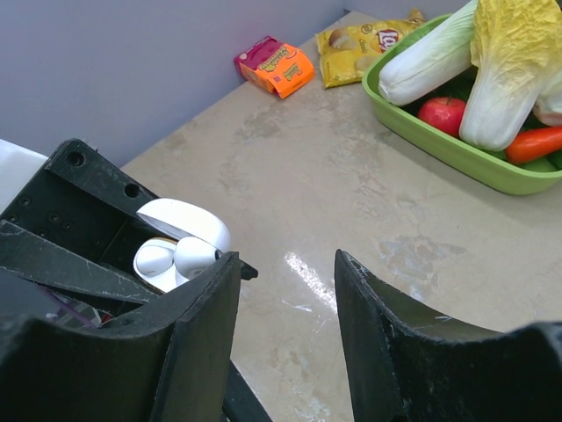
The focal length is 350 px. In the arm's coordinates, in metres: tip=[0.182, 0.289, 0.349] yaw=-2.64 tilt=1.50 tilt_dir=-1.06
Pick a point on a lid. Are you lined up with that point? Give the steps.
Lid: pixel (178, 219)
Going straight down, the gripper lands at: (342, 388)
Offset right in the image: about -0.043 m
Offset up in the image: about 0.013 m
Image right, in the arm's axes = (cos(yaw), sin(yaw)) = (cos(-2.64), sin(-2.64)) = (-0.877, -0.481)
Image up, in the arm's axes = (-sin(yaw), cos(yaw)) = (0.481, -0.877)
Move = offset right * image right + offset up * image up = -0.043 * (-0.877, -0.481) + 0.013 * (0.481, -0.877) = (0.044, 0.009) m
New position = tip + move = (0.182, 0.289) + (0.044, 0.009) = (0.226, 0.298) m
Length of the move = sqrt(0.044^2 + 0.009^2) = 0.045 m
Lined up (within 0.02 m)? 0.045 >= 0.02, so no
